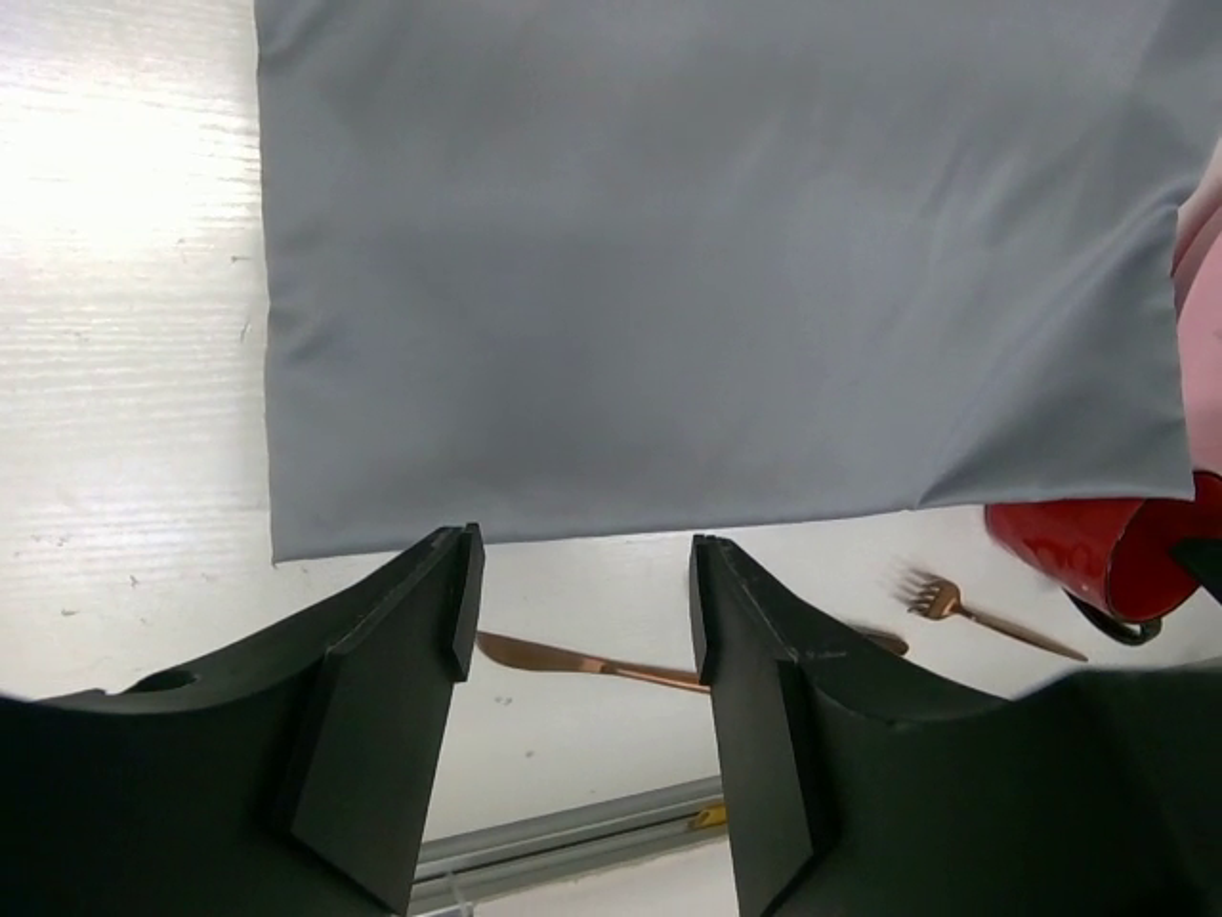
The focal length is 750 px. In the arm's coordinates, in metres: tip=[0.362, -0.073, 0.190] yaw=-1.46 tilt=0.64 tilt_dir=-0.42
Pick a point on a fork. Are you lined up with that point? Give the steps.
Fork: pixel (930, 597)
Spot straight below the gripper: (448, 376)
Offset right in the image ≈ 0.282 m
Offset up in the image ≈ -0.160 m
Image right, in the arm's axes = (cos(yaw), sin(yaw)) = (cos(-1.46), sin(-1.46)) = (0.111, -0.994)
Image up, in the arm's axes = (-sin(yaw), cos(yaw)) = (0.994, 0.111)
Move = offset right · image right + offset up · image up = 0.282 · (0.111, -0.994) + (-0.160) · (0.994, 0.111) = (-0.128, -0.298) m
Goal = tip + move = (0.362, -0.073) + (-0.128, -0.298) = (0.234, -0.371) m
Length of the move = √((-0.128)² + (-0.298)²) = 0.324 m
Lined up (within 0.02 m)? 0.324 ≥ 0.02, so no
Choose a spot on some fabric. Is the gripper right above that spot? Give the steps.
Fabric: pixel (625, 266)
Spot straight below the gripper: (448, 376)
Offset right in the image ≈ 0.074 m
Offset up in the image ≈ 0.040 m
Image right, in the arm's axes = (cos(yaw), sin(yaw)) = (cos(-1.46), sin(-1.46)) = (0.111, -0.994)
Image up, in the arm's axes = (-sin(yaw), cos(yaw)) = (0.994, 0.111)
Move = offset right · image right + offset up · image up = 0.074 · (0.111, -0.994) + 0.040 · (0.994, 0.111) = (0.048, -0.069) m
Goal = tip + move = (0.362, -0.073) + (0.048, -0.069) = (0.410, -0.142) m
Length of the move = √(0.048² + (-0.069)²) = 0.084 m
Lined up (within 0.02 m)? 0.084 ≥ 0.02, so no
